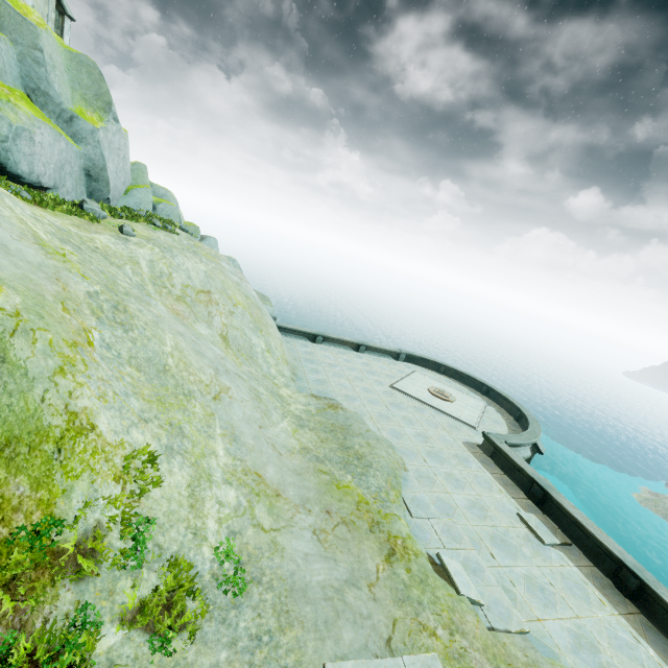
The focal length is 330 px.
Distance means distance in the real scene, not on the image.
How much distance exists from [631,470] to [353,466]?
8417cm

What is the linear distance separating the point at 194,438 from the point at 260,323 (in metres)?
10.6

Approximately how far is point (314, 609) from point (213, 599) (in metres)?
2.06

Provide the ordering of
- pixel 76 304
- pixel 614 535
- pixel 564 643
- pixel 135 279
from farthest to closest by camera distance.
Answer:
pixel 614 535 > pixel 135 279 > pixel 564 643 > pixel 76 304

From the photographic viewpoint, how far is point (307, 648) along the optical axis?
618 cm

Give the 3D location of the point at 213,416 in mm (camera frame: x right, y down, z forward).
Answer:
(-3621, 2492, 10031)

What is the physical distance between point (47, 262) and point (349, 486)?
1019 centimetres

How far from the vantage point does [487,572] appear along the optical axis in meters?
9.76

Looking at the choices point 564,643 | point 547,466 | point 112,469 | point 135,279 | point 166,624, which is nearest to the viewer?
point 166,624

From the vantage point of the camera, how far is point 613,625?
30.9ft

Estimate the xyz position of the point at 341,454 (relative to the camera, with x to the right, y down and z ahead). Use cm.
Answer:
(29, 445, 1233)

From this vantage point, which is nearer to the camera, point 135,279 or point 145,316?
point 145,316

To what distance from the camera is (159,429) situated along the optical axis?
7.88 metres

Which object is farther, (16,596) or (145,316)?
(145,316)

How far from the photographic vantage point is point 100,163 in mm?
16844

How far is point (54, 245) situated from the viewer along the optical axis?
8.70m

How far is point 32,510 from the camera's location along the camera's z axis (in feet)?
17.8

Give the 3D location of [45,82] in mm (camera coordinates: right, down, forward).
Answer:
(-12691, -11039, 14688)

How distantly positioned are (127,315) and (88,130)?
13124 millimetres

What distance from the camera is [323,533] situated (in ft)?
28.7

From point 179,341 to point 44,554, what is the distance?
6240mm

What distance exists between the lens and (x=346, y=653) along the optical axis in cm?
630
